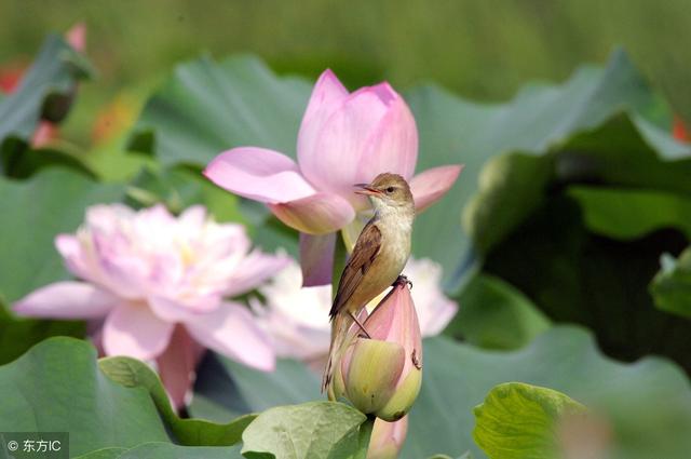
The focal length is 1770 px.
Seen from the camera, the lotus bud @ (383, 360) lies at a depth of 1.3 m.
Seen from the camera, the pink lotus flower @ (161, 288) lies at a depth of 1.8 m.
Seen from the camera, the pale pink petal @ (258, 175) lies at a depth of 1.4 m.
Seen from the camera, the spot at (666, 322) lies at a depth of 2.7 m.
